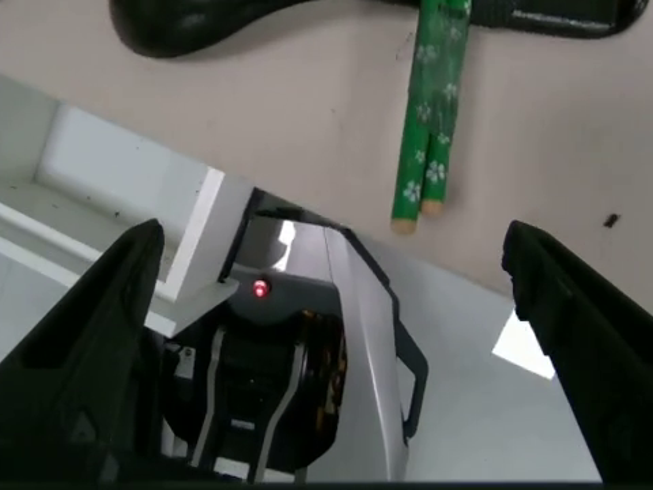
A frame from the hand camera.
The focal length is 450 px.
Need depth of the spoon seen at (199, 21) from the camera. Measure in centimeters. 14.1 centimeters
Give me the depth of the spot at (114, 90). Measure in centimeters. 16.3 centimeters
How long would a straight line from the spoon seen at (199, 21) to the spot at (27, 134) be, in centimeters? 55.3 centimeters
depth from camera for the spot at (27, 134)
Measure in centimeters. 56.0 centimeters
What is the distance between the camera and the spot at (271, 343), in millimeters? 777 millimeters
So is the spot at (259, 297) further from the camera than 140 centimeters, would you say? nope
